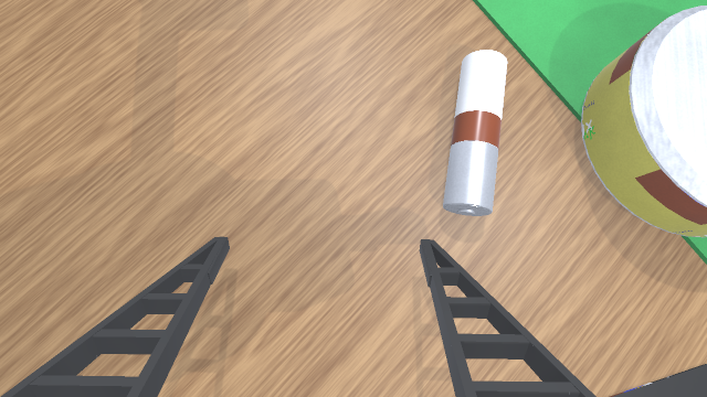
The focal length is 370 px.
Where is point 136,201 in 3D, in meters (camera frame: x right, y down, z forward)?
(-0.086, 0.001, 0.145)

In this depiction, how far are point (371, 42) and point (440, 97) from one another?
0.131ft

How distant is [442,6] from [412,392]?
6.56 inches

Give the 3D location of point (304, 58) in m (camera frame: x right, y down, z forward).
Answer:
(-0.022, -0.062, 0.162)

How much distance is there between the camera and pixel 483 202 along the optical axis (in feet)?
0.436

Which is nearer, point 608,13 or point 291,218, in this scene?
point 291,218

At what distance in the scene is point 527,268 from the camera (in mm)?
146

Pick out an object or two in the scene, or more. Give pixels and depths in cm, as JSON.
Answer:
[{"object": "battery", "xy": [476, 135], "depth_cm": 13.9}]

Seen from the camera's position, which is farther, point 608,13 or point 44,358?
point 608,13

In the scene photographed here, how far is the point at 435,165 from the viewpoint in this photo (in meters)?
0.154

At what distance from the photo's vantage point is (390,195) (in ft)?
0.493

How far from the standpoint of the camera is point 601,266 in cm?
14.8

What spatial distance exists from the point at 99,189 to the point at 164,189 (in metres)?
0.025

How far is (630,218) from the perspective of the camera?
153 millimetres

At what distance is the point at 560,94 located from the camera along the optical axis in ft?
0.532

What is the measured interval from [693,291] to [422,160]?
12.0cm

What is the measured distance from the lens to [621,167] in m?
0.137
